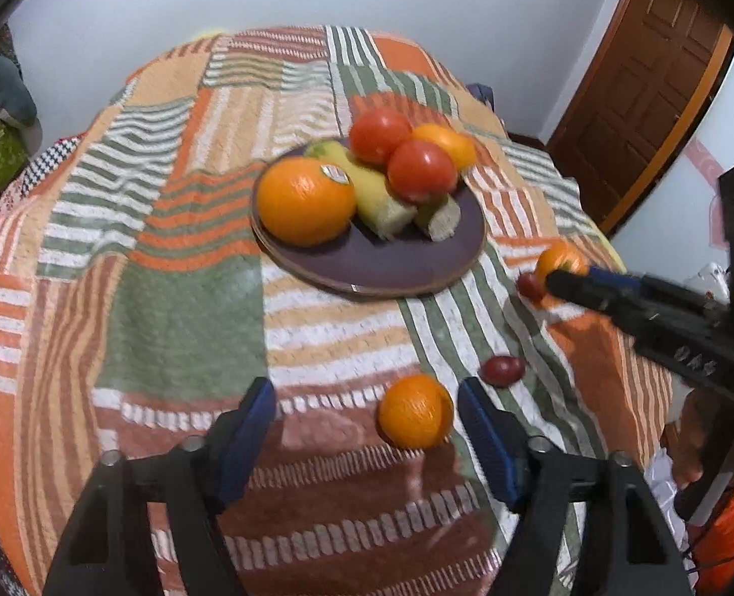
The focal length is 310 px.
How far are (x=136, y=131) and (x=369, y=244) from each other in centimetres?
32.9

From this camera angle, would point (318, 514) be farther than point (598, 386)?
No

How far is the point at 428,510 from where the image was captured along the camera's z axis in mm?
122

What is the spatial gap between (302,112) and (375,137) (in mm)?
182

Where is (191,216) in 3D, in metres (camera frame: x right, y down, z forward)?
(-0.146, -0.068, 0.222)

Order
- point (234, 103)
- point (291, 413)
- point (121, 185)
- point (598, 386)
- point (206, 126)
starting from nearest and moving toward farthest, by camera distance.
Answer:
1. point (291, 413)
2. point (598, 386)
3. point (121, 185)
4. point (206, 126)
5. point (234, 103)

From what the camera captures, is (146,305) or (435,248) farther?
(435,248)

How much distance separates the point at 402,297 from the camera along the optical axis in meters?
0.20

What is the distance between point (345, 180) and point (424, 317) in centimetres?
10.2

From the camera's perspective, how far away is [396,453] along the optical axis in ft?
0.46

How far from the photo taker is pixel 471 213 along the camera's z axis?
251 mm

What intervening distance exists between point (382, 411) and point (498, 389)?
0.08 metres

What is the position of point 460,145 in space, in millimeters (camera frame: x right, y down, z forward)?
(79, -129, 229)

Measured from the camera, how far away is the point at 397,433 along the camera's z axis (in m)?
0.13

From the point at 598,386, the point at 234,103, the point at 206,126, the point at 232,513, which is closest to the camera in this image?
the point at 232,513

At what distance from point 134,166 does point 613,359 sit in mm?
504

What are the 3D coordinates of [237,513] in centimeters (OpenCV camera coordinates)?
(-6.1, 10.1, 10.9)

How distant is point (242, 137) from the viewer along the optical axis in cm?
28.5

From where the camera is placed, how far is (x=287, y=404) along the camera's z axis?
0.15 meters

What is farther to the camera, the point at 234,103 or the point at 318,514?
the point at 234,103

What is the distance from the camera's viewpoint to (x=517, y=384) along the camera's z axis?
17.5 cm

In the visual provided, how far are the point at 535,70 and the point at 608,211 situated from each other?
97.6cm

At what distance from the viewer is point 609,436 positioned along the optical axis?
0.16 m
